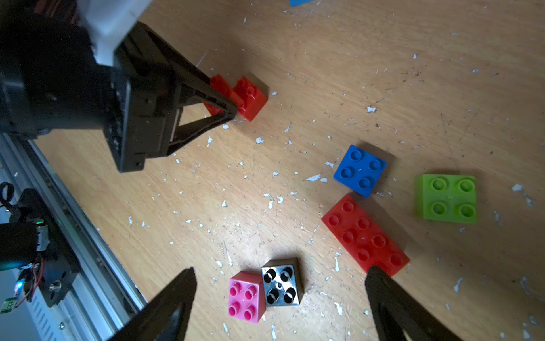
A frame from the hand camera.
If every pixel's x is replaced by the image width minus x, which side of the lego at pixel (360, 235) does the green brick at pixel (445, 194) land on, right or left? Answer: Left.
From the camera's perspective, is 'to the left of the blue brick at pixel (360, 169)' a wrong description of where the green brick at pixel (445, 194) is? Answer: Yes.
